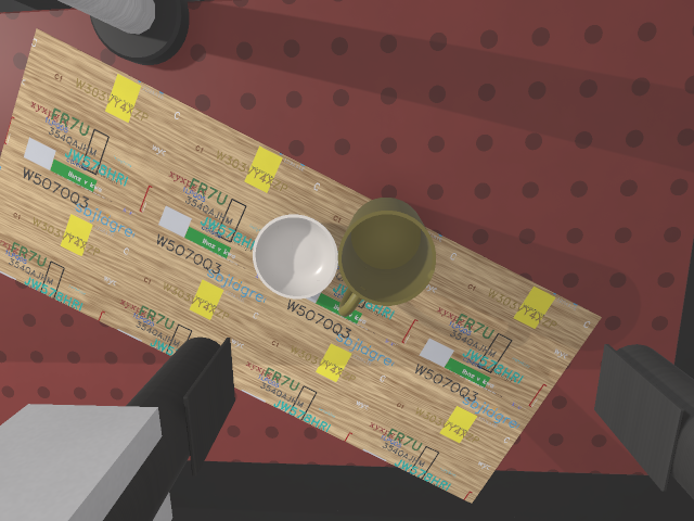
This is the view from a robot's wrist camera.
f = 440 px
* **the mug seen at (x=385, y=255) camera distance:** 463 mm.
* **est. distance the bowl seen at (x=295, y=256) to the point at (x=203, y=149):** 145 mm.
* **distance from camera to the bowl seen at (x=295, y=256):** 471 mm.
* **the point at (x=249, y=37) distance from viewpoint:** 429 mm.
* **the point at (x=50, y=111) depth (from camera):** 461 mm.
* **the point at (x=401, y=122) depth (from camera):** 436 mm.
